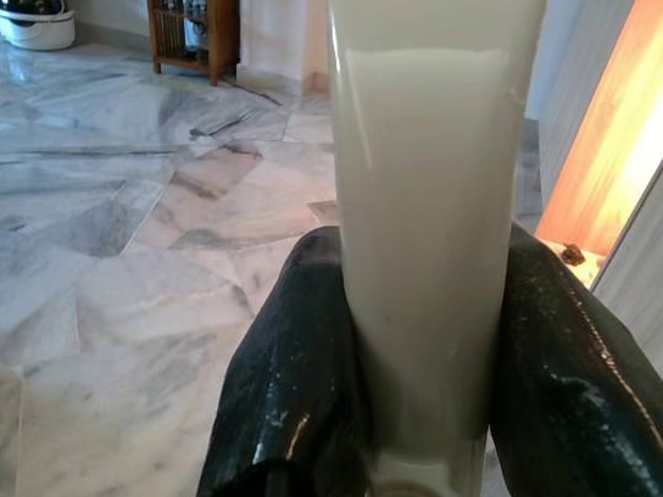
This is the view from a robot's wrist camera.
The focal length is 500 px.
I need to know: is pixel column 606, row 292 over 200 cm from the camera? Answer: no
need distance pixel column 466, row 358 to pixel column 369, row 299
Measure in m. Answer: 0.015 m
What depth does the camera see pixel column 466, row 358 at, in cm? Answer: 6.2 cm
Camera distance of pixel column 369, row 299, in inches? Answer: 2.4 in
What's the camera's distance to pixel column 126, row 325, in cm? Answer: 108.2 cm
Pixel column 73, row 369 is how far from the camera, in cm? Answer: 97.9 cm
